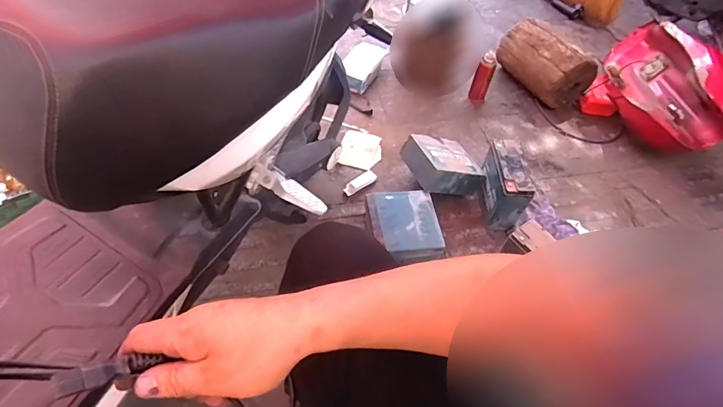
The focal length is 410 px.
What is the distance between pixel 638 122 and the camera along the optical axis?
132.6cm

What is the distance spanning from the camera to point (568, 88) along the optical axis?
4.701 feet

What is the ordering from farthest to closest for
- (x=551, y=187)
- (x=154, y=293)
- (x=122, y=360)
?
(x=551, y=187) > (x=154, y=293) > (x=122, y=360)

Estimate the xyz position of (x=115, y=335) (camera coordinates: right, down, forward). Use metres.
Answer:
(-0.345, 0.186, 0.578)

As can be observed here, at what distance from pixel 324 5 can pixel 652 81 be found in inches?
59.43

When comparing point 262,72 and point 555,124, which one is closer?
point 262,72

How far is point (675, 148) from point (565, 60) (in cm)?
43.1

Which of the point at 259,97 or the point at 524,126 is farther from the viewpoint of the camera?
the point at 524,126

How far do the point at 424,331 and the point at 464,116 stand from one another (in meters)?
1.238

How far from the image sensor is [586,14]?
6.728ft

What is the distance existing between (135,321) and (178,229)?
0.478ft

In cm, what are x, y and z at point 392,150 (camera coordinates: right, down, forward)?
(9.7, -16.6, 130.0)

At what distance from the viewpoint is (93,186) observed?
0.478 metres

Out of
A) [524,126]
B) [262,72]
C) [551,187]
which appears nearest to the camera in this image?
[262,72]

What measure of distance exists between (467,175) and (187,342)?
918mm

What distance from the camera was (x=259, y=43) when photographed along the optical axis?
465 millimetres

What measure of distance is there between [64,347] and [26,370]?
0.290 meters

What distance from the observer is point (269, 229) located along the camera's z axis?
3.495ft

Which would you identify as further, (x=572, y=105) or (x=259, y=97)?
(x=572, y=105)

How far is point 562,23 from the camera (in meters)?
2.004

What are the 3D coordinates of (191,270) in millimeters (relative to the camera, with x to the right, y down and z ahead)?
(-271, 106, 656)

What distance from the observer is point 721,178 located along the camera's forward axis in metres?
1.393

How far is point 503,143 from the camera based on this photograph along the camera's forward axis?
1104 millimetres
